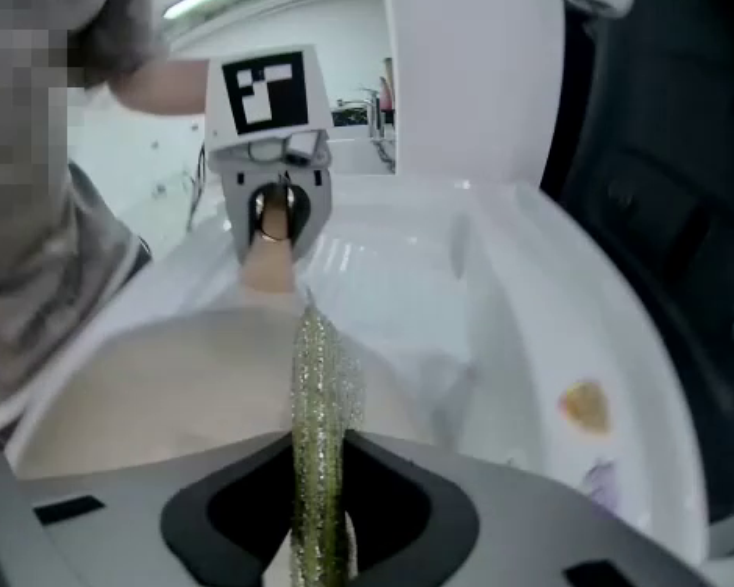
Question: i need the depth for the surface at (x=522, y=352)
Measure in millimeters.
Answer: Roughly 159 mm from the viewpoint.

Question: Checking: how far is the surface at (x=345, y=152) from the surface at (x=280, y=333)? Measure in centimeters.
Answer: Around 60.4 cm.

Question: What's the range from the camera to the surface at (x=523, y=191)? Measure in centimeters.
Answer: It's roughly 31.9 cm from the lens.

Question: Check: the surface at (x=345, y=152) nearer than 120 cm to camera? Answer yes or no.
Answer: Yes.

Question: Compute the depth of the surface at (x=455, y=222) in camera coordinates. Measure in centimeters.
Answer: Its depth is about 31.7 cm.

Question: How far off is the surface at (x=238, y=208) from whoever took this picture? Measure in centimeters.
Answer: The surface at (x=238, y=208) sits about 18.9 cm away.

